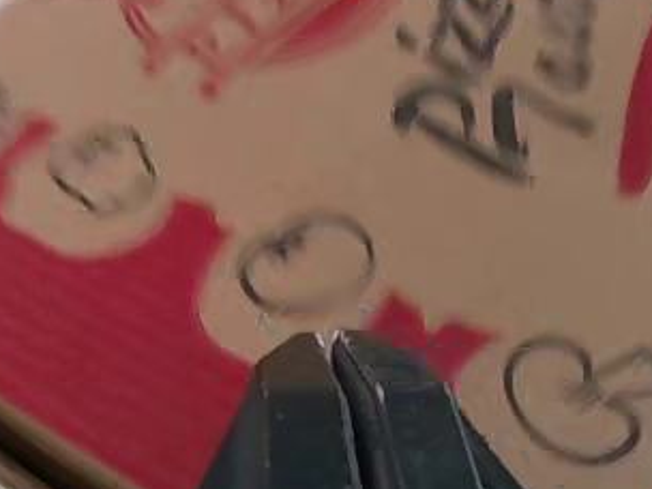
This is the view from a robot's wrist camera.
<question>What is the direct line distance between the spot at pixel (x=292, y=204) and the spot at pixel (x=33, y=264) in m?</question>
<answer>It comes to 0.049 meters.</answer>
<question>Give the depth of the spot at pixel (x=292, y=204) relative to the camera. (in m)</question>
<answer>The spot at pixel (x=292, y=204) sits about 0.157 meters away.</answer>
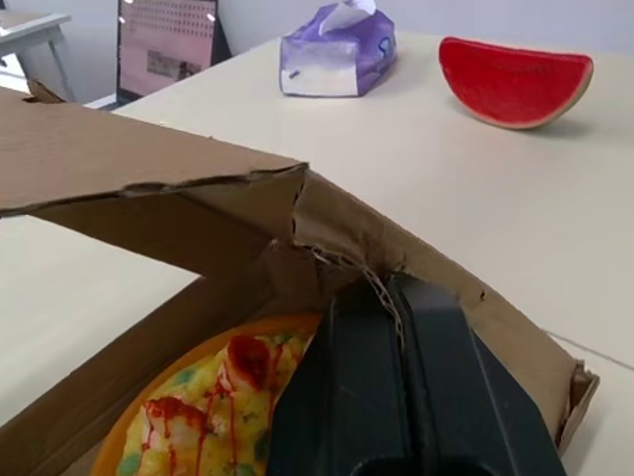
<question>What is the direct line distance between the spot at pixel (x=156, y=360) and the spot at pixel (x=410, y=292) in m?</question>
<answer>It comes to 0.237 meters.</answer>
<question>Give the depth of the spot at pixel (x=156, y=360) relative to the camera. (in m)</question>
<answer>The spot at pixel (x=156, y=360) sits about 0.287 meters away.</answer>
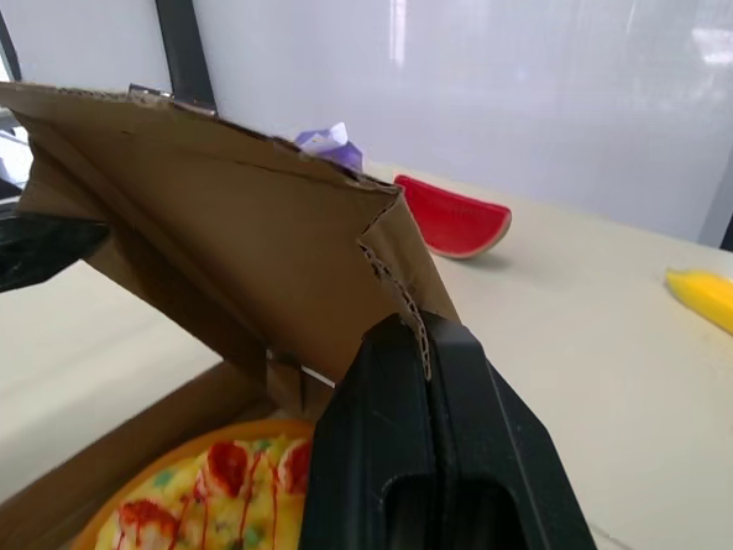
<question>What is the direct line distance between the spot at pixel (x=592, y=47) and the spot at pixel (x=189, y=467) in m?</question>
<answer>It comes to 0.688 meters.</answer>
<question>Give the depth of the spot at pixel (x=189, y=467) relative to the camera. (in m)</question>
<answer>The spot at pixel (x=189, y=467) sits about 0.240 meters away.</answer>
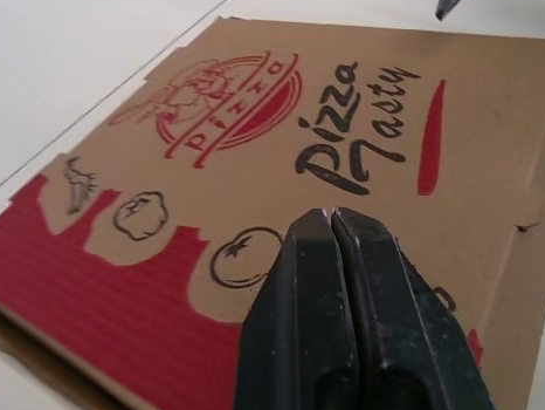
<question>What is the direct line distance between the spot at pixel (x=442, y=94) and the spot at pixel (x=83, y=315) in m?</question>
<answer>It comes to 0.145 meters.</answer>
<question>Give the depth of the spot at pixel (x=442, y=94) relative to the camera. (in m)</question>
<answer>The spot at pixel (x=442, y=94) sits about 0.169 meters away.</answer>
